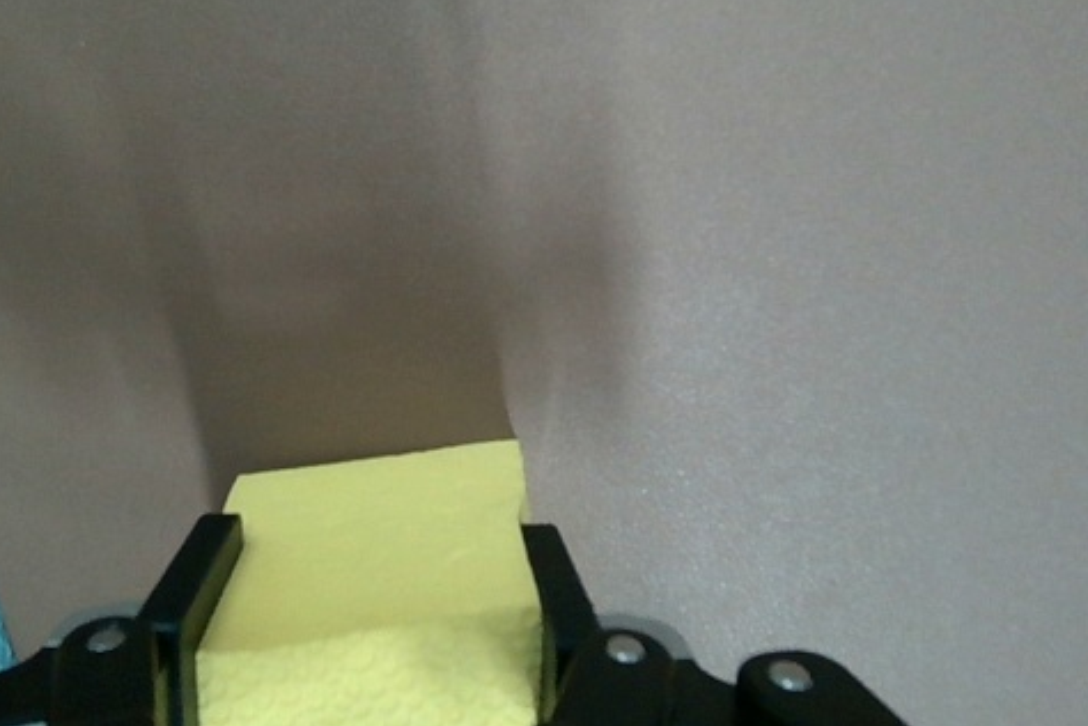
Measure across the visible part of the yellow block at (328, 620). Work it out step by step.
True size ≈ 4.8 cm
Edges: (212, 620), (538, 620)
Apparent size = 538 − 212 = 326 px
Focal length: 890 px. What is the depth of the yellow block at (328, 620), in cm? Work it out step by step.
Depth = focal length × true size / apparent size = 890 × 4.8 / 326 = 13.1 cm
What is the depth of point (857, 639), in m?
0.19
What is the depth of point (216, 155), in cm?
17.9
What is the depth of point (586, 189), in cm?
17.3
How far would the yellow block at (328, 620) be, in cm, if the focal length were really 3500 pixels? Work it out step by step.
Depth = focal length × true size / apparent size = 3500 × 4.8 / 326 = 51.5 cm
